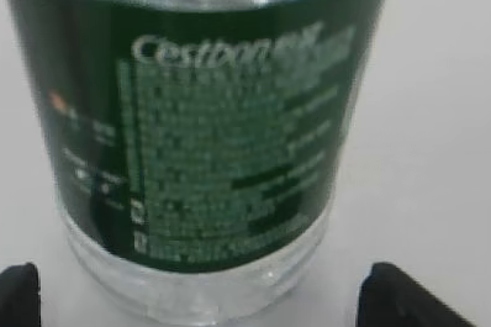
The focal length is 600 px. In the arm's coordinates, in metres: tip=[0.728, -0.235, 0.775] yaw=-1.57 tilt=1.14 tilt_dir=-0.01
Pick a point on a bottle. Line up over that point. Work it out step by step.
Bottle: pixel (196, 25)
Where the gripper would land: (195, 291)
Offset right in the picture ≈ -0.001 m
Offset up in the picture ≈ -0.002 m
Picture right, in the arm's axes = (cos(yaw), sin(yaw)) = (cos(-1.57), sin(-1.57)) = (0.001, -1.000)
Picture up, in the arm's axes = (-sin(yaw), cos(yaw)) = (1.000, 0.001)
Move = offset right × picture right + offset up × picture up = -0.001 × (0.001, -1.000) + (-0.002) × (1.000, 0.001) = (-0.002, 0.001) m
Target = tip + move = (0.728, -0.235) + (-0.002, 0.001) = (0.726, -0.234) m
Length of the move = √((-0.002)² + 0.001²) = 0.002 m
Lined up before moving (within 0.02 m)? 0.002 < 0.02, so yes
